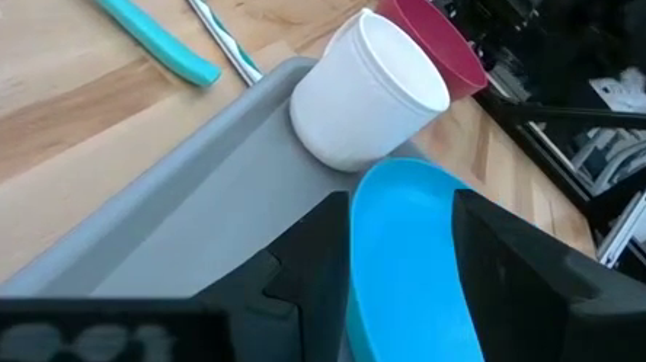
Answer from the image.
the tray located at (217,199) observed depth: 10.1 in
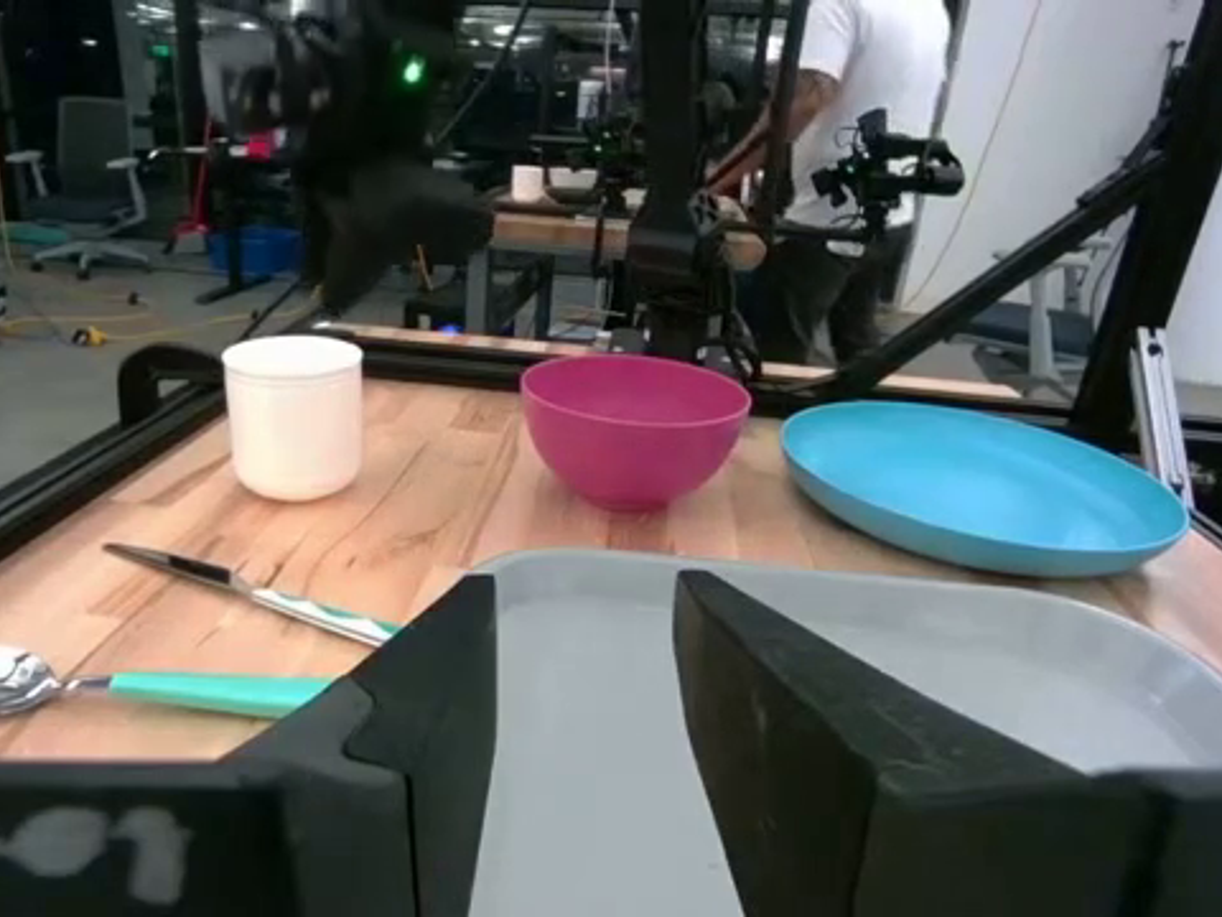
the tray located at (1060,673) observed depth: 15.6 in
